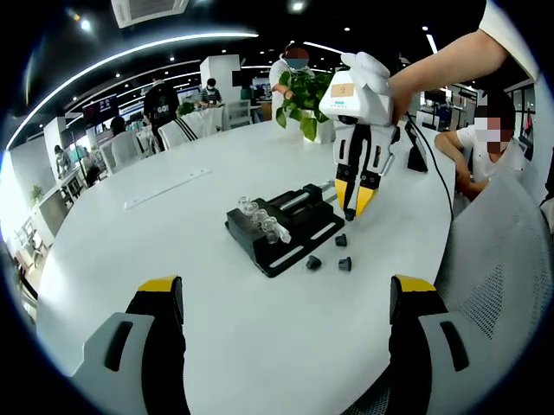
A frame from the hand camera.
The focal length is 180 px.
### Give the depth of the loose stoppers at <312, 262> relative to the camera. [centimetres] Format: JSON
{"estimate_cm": 22.0}

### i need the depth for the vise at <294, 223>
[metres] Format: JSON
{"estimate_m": 0.263}

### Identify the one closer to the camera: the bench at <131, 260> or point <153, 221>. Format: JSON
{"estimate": "bench at <131, 260>"}

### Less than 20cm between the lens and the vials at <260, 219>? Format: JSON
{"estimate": false}

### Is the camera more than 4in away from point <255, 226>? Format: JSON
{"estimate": true}

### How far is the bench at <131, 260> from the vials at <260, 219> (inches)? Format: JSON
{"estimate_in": 10.3}

